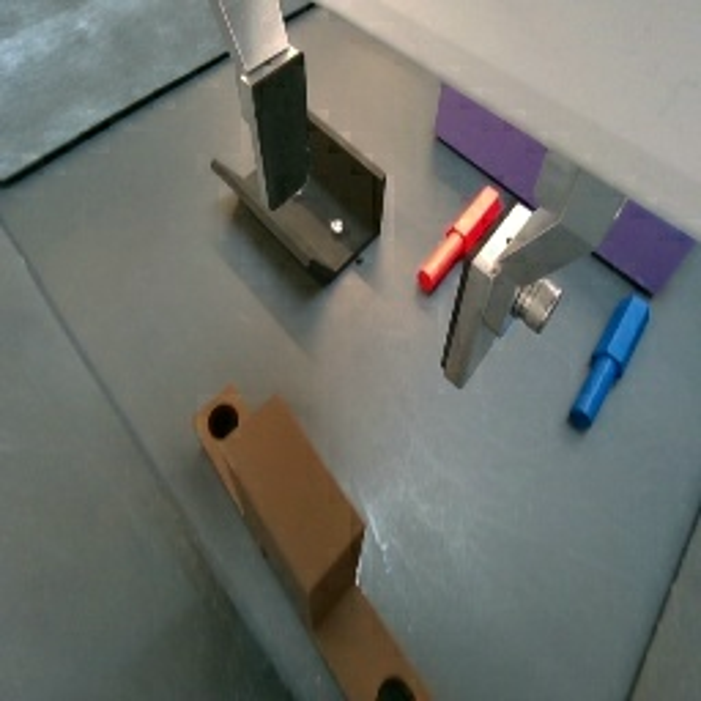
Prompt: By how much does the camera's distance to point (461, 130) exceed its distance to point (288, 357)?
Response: about 9.0cm

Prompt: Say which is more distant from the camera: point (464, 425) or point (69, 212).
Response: point (69, 212)

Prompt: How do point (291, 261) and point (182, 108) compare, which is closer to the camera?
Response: point (291, 261)

